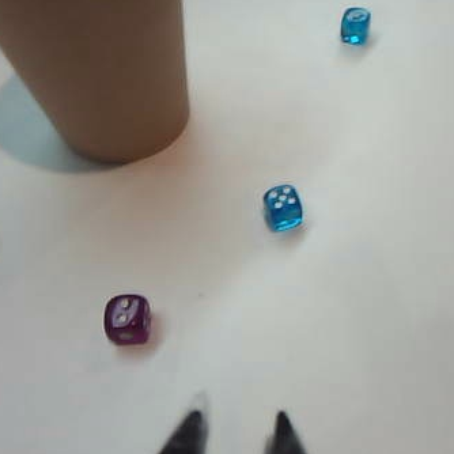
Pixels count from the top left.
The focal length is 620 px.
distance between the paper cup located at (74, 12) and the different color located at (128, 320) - 4 inches
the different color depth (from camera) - 7 inches
